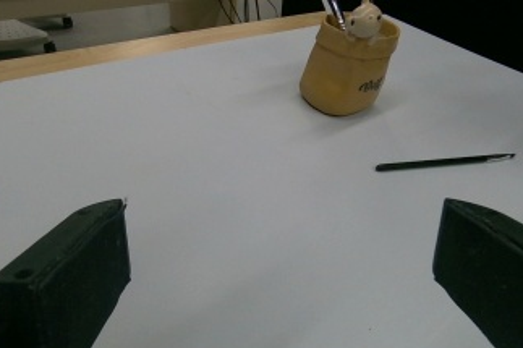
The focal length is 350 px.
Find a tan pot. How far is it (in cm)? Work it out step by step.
Pixel: (348, 65)
Edges: (311, 50), (384, 76)
Span in pixels = √((384 − 311)² + (76 − 50)²) = 77 px
Actual span ≈ 7.4 cm
Distance from the camera = focal length × actual span / span in pixels = 350 × 7.4 / 77 = 33.6 cm
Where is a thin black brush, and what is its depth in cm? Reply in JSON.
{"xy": [444, 162], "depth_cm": 31.0}
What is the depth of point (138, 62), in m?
0.395
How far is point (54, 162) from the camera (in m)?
0.265
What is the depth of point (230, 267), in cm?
21.4
